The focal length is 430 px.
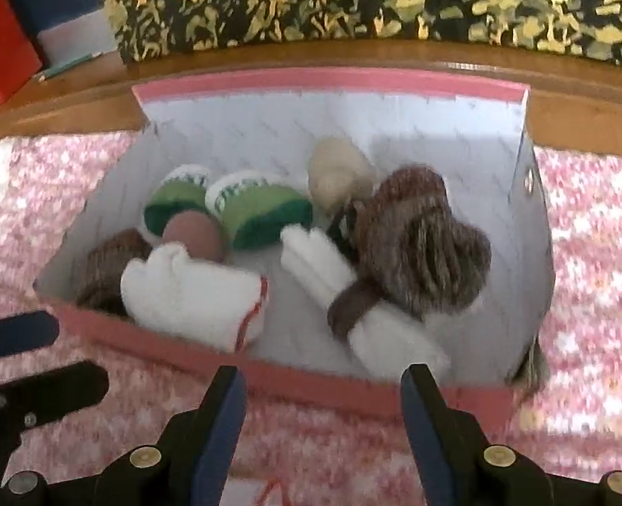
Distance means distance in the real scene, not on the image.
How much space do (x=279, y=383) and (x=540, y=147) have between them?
0.229 m

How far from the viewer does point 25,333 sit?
0.164 metres

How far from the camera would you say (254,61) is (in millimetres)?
298

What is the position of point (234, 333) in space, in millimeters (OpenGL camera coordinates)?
(-37, -39, -200)

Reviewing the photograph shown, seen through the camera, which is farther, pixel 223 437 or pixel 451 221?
pixel 451 221

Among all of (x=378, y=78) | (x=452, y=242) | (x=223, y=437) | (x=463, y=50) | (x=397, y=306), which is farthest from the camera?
(x=463, y=50)

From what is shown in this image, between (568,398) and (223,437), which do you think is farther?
(568,398)

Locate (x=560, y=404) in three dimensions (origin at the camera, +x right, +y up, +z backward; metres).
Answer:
(0.126, -0.076, -0.178)

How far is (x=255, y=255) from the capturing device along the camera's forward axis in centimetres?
26.0

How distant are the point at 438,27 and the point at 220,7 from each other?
0.561 ft

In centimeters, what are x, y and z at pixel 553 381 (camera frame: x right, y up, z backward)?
(12.2, -6.4, -18.2)

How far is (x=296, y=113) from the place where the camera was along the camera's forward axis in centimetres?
27.0

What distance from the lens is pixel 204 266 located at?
8.23 inches

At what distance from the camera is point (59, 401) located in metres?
0.126

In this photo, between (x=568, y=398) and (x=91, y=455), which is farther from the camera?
(x=91, y=455)

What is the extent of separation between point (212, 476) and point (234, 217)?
182 millimetres

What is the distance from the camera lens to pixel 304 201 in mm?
251

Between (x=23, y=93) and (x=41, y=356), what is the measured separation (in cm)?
37.8

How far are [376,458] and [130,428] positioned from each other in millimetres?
134

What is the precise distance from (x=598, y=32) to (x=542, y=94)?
0.073 meters

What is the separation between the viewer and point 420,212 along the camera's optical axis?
0.160 m

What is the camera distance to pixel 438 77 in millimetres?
213

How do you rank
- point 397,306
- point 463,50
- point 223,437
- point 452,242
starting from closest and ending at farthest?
point 223,437 → point 452,242 → point 397,306 → point 463,50
